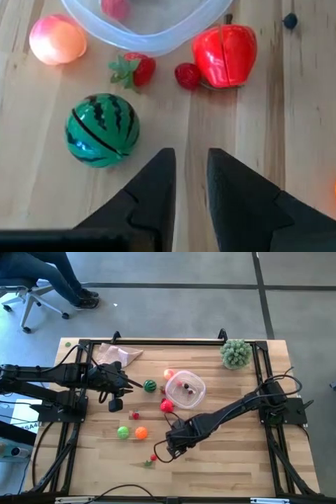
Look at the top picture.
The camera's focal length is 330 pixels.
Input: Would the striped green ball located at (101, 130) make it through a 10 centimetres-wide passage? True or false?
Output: True
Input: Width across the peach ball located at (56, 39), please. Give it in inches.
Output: About 2.0 inches
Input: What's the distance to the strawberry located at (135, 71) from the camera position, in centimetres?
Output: About 30.5 centimetres
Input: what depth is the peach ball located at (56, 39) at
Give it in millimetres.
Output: About 310 millimetres
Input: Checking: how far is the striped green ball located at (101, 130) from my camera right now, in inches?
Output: About 9.9 inches
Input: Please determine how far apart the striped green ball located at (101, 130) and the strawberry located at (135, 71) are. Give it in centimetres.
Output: About 7.7 centimetres
